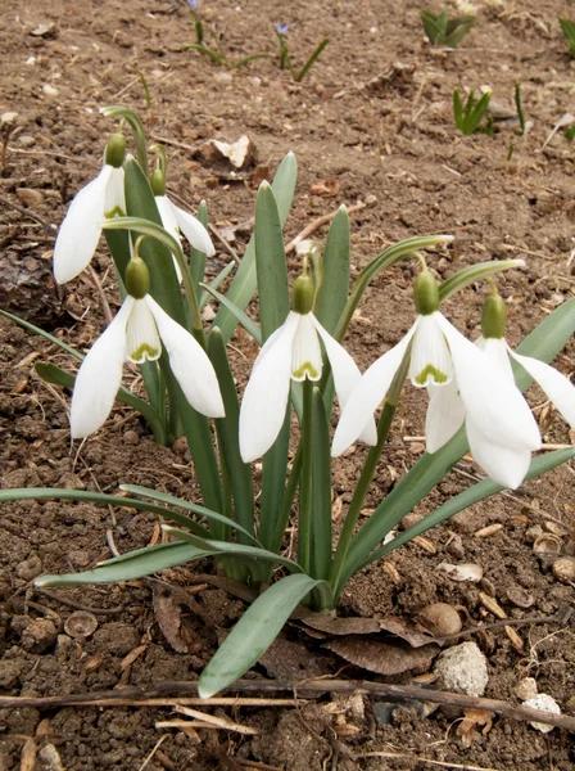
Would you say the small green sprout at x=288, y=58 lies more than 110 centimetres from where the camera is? No
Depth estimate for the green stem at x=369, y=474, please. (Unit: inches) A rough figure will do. 13 inches
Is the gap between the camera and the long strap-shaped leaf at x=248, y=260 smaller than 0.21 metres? No
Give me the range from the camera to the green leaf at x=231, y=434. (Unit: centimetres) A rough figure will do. 34 centimetres
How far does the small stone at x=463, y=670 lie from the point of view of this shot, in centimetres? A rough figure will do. 35 centimetres
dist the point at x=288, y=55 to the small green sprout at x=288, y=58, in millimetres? 15 millimetres
